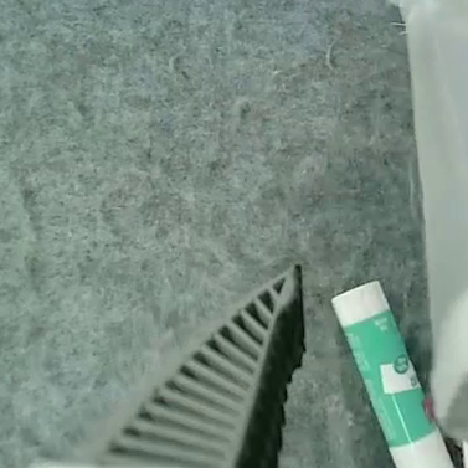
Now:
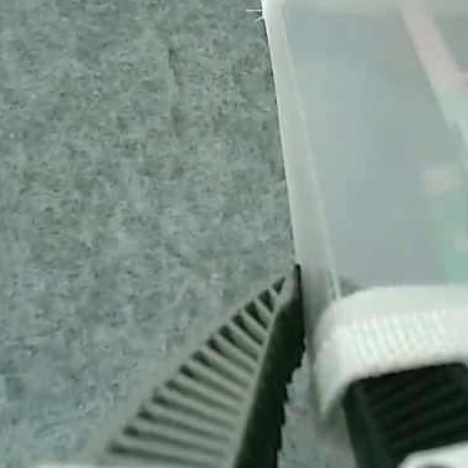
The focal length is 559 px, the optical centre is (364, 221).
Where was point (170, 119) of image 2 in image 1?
[26, 272]
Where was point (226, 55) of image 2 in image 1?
[94, 190]
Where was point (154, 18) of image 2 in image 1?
[6, 158]
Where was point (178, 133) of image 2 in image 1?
[36, 287]
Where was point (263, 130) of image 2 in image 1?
[143, 271]
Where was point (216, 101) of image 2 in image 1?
[83, 243]
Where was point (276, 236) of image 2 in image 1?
hidden
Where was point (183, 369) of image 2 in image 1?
on the gripper
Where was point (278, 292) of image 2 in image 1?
on the gripper
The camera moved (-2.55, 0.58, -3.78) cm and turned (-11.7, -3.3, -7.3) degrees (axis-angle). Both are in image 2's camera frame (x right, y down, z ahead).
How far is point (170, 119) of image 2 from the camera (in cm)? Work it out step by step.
Match in image 1: (26, 272)
Lens distortion: small
With the camera's turn undone = (26, 272) rotated by (11.7, 3.3, 7.3) degrees = (69, 117)
Parallax in x = 69 - 170 = -101 px
Pixels from centre = 69 - 364 = -295 px
Depth = (focal length * move right - pixels from centre * move ahead) / parallax = (559 * (-2.55) - (-295) * (-3.78)) / (-101) = (-1425.45 - 1115.1) / (-101) = -2540.55 / (-101) = 25.2 cm
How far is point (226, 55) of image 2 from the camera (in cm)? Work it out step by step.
Match in image 1: (94, 190)
Lens distortion: small
With the camera's turn undone = (94, 190) rotated by (11.7, 3.3, 7.3) degrees = (137, 42)
Parallax in x = 137 - 226 = -89 px
Pixels from centre = 137 - 364 = -227 px
Depth = (focal length * move right - pixels from centre * move ahead) / parallax = (559 * (-2.55) - (-227) * (-3.78)) / (-89) = (-1425.45 - 858.06) / (-89) = -2283.51 / (-89) = 25.7 cm
